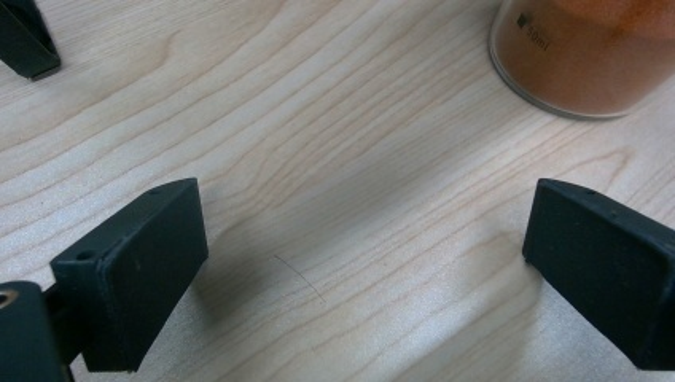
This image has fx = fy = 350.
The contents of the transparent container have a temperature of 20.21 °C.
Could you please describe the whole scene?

A pale surface with a wavy wood-grain pattern fills most of the view, with a thin dark hair or fibre lying on it. Two dark gripper fingers extend in from the left and right sides, and part of another black object appears in the upper left corner. In the upper right stands a transparent container that appears to hold a reddish-brown substance, partly cut off by the edge of the image.

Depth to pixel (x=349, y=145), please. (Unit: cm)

12.8 centimetres

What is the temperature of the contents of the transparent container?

20.21 °C

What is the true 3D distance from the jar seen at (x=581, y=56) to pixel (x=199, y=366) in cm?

15.4 centimetres

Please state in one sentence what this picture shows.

The picture shows a light wood-grain surface with black gripper fingers at the sides and part of a clear container with reddish-brown contents at the upper right.

